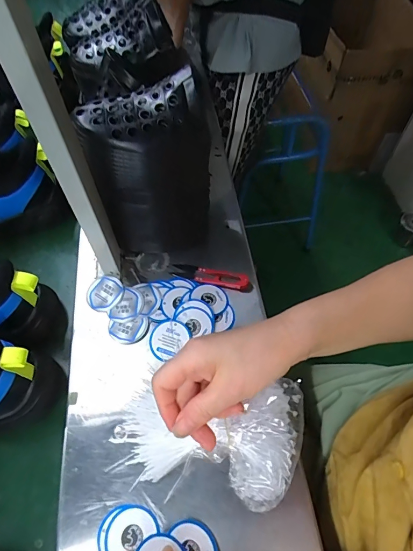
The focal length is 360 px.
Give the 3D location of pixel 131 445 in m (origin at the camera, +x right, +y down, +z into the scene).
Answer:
(-0.077, 0.174, 0.365)

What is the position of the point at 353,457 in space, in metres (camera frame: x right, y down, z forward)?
(0.156, 0.193, 0.378)

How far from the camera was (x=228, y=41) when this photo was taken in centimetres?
67.3

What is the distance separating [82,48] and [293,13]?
49.4 cm

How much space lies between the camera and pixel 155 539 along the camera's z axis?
30.3cm

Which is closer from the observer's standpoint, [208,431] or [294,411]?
[208,431]

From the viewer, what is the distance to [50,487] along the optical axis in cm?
37.7

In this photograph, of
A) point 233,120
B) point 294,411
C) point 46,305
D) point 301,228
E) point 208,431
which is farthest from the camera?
point 301,228

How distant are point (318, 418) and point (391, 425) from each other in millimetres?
130

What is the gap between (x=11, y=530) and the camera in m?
0.352

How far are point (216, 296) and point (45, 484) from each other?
10.97 inches

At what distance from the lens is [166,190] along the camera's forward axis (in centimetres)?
42.5

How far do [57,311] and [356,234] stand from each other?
1.286 metres

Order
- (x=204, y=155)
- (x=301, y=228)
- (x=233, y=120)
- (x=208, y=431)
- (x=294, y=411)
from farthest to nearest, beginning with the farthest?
(x=301, y=228), (x=233, y=120), (x=204, y=155), (x=294, y=411), (x=208, y=431)

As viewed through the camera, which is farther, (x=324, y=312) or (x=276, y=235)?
(x=276, y=235)

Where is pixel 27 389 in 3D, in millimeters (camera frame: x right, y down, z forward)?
(-187, 120, 371)

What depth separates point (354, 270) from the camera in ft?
5.010

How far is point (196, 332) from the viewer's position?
425 mm

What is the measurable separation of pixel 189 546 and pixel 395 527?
0.595ft

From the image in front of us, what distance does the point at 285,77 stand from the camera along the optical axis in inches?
31.57

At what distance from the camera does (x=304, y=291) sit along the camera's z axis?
158.1 cm

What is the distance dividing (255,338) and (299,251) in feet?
4.136

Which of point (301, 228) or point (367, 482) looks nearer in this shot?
point (367, 482)
